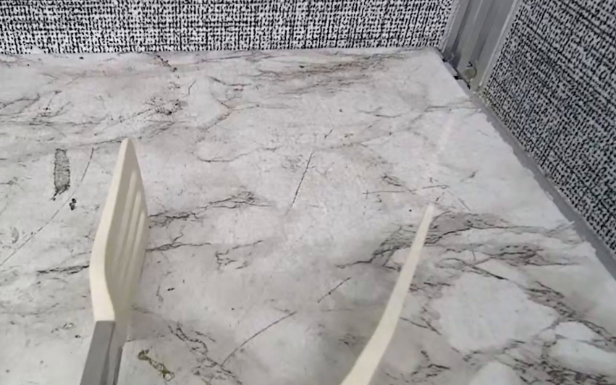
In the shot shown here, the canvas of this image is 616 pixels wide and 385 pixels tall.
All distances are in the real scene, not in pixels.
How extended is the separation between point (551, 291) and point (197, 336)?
176 mm

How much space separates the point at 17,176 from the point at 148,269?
10.8 centimetres

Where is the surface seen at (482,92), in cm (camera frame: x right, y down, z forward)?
(15.4, -8.3, 50.4)

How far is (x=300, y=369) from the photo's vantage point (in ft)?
0.67

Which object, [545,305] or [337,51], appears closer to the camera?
[545,305]

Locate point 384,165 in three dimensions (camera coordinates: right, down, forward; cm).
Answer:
(4.4, -1.4, 32.3)

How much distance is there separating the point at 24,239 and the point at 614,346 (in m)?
0.29

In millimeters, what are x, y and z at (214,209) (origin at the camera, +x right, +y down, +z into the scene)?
(-54, 9, 269)

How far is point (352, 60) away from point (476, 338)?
0.835 ft

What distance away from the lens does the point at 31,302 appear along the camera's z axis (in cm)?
20.2

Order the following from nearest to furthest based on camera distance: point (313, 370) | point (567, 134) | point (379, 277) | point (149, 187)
point (313, 370)
point (379, 277)
point (149, 187)
point (567, 134)

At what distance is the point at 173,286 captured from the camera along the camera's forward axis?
225mm

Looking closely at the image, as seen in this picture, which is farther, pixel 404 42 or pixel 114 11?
pixel 404 42

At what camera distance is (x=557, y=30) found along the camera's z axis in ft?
1.39

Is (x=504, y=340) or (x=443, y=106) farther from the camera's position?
(x=443, y=106)

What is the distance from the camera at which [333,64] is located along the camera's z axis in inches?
16.39

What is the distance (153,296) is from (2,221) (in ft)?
0.32

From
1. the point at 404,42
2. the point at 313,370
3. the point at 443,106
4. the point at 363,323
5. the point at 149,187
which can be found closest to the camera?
the point at 313,370

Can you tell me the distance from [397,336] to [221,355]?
0.08 m

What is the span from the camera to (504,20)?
0.47 m

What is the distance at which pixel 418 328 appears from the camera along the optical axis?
0.23 meters

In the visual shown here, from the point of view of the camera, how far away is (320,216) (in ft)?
0.91

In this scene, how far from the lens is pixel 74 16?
1.330ft
